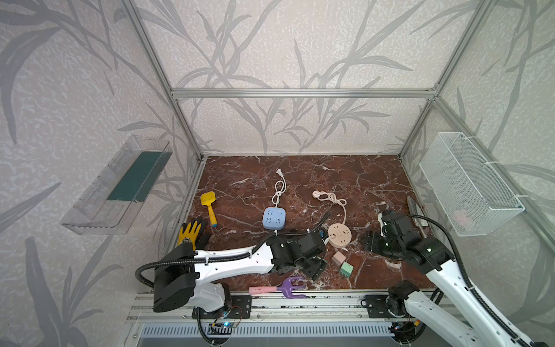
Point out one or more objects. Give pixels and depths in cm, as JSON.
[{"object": "white power cord with plug", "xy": [280, 186], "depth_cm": 109.6}, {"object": "white wire mesh basket", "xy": [471, 206], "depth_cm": 78.2}, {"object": "yellow toy shovel", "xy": [207, 198], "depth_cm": 102.8}, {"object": "pink item in basket", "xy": [459, 215], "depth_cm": 76.1}, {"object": "green sponge in bin", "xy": [140, 178], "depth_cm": 65.2}, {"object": "purple pink toy rake", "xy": [287, 287], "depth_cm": 78.2}]
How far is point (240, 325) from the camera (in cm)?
72.1
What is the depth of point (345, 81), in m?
0.955
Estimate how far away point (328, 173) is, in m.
1.159
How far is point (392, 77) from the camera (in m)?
0.940
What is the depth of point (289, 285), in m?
0.791
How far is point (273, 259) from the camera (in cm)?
51.7
